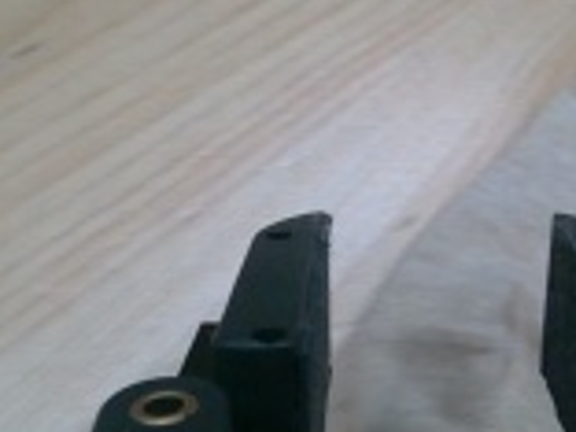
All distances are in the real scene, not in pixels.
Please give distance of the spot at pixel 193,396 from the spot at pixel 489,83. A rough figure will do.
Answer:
My estimate is 13 cm.
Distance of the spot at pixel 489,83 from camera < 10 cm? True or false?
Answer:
False.
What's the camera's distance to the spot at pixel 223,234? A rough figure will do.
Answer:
16 cm.
